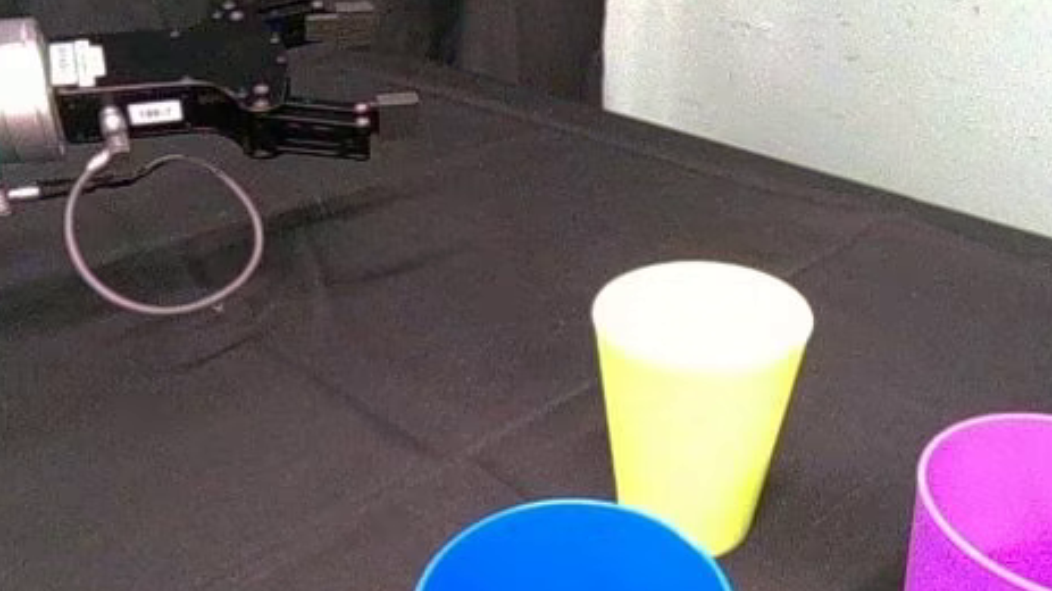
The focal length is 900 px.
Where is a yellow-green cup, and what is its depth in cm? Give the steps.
Position in the image: (698, 339)
Opposite edges: (601, 370), (779, 426)
Span in the image = sqrt((779 - 601)**2 + (426 - 370)**2) = 187 px
Physical span ~ 5.4 cm
Depth = focal length * physical span / span in the image = 900 * 5.4 / 187 = 26.0 cm
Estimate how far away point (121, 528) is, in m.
0.327
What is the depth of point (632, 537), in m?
0.200
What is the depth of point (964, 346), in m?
0.388
